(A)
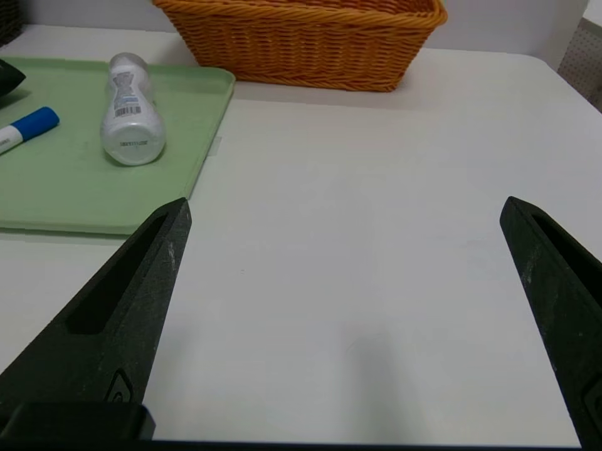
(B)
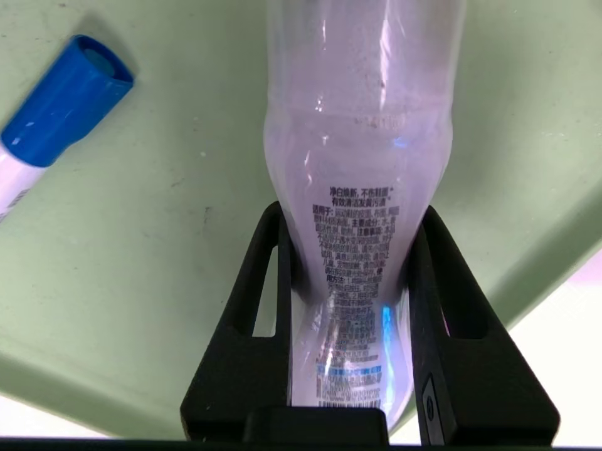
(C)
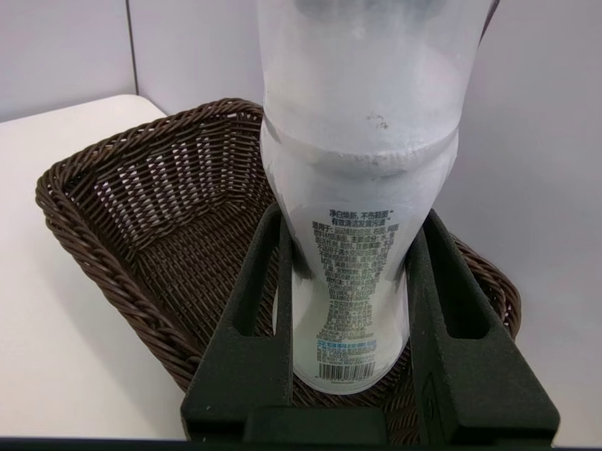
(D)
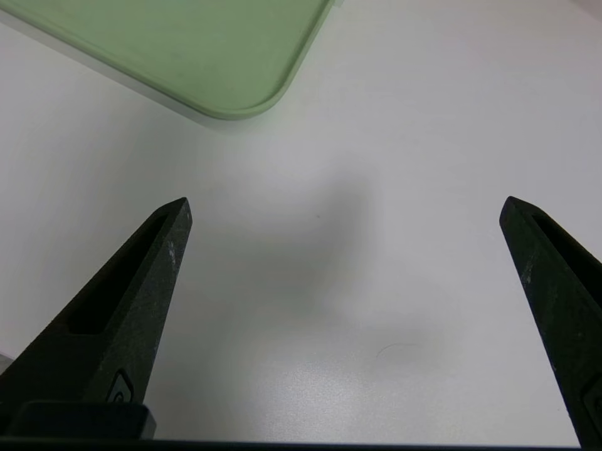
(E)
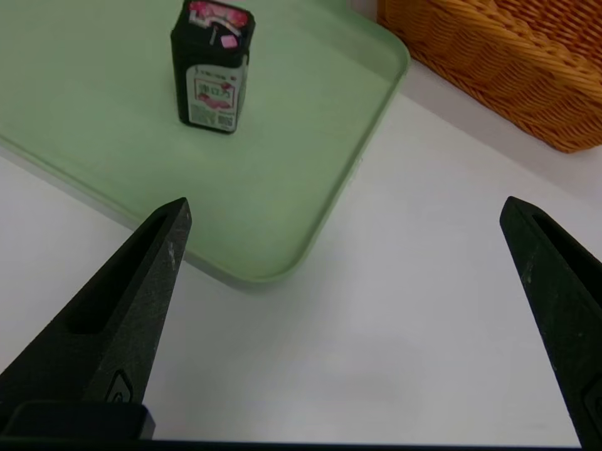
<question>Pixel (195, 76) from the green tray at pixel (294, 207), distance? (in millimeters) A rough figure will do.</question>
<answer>105 mm</answer>
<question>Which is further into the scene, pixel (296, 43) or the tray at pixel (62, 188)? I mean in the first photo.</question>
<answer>pixel (296, 43)</answer>
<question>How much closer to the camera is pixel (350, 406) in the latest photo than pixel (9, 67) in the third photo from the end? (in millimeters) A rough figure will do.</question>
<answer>192 mm</answer>
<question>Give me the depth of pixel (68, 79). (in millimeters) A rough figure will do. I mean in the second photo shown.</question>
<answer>103 mm</answer>
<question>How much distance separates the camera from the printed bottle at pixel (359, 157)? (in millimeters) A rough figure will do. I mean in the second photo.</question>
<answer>104 mm</answer>
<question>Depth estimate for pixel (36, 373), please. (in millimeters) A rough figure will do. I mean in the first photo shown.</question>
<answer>65 mm</answer>
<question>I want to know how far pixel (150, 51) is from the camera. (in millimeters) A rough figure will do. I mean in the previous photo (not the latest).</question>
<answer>219 mm</answer>
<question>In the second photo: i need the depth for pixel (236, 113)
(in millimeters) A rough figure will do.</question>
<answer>121 mm</answer>
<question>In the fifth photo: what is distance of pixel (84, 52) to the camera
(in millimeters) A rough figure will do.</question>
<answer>303 mm</answer>
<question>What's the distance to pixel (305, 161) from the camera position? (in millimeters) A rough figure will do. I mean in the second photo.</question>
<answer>108 mm</answer>
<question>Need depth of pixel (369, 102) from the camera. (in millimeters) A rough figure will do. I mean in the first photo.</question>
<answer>432 mm</answer>
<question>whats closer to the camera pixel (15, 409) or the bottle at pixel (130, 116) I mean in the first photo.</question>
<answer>pixel (15, 409)</answer>
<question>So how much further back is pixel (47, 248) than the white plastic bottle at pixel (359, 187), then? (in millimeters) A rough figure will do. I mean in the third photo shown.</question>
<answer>243 mm</answer>
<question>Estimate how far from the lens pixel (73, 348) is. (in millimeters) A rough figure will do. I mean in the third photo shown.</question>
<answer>298 mm</answer>
